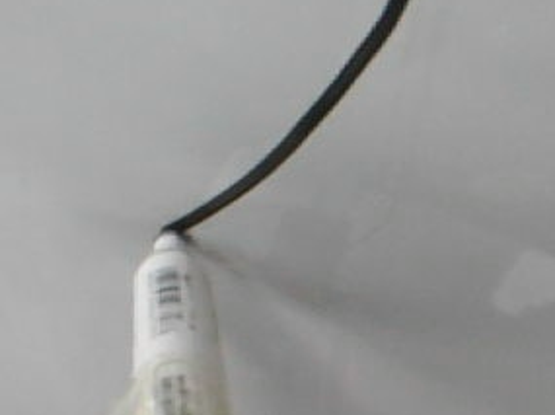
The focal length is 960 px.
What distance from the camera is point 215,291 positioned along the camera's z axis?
215 millimetres

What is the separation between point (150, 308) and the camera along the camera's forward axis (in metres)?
0.16

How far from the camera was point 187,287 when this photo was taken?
0.17 metres

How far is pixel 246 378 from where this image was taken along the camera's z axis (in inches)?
8.51

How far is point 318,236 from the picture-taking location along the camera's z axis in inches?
8.29
